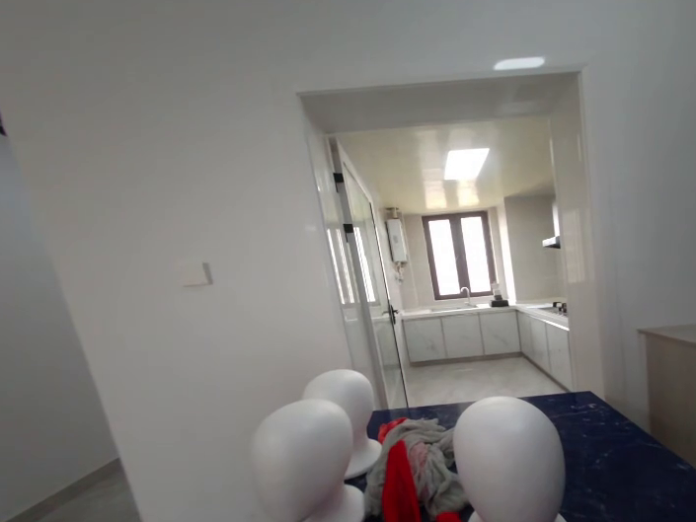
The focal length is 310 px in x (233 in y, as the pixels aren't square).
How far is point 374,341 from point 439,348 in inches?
109.05

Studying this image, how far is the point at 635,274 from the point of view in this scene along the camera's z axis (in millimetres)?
785

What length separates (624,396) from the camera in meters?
0.79

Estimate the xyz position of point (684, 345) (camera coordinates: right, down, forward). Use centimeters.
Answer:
(92.9, 29.7, 62.2)

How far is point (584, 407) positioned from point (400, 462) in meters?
0.59

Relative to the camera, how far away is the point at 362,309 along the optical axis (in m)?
1.31

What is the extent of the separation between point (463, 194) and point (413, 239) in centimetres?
99.0

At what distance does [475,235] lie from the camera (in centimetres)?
402.0

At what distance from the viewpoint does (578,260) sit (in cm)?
92.7

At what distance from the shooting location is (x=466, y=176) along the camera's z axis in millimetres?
2533

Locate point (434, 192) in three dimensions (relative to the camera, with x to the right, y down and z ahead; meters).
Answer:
(1.035, -1.102, 3.857)

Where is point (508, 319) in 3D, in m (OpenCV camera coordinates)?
(1.980, 0.946, 3.504)

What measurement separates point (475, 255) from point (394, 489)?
3.93 meters

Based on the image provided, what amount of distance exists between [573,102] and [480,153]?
4.583 feet

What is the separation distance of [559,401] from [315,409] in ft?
2.55

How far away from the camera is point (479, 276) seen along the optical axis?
396.2 centimetres

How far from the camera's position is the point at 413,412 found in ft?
3.10

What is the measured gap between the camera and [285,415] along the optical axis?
1.746ft
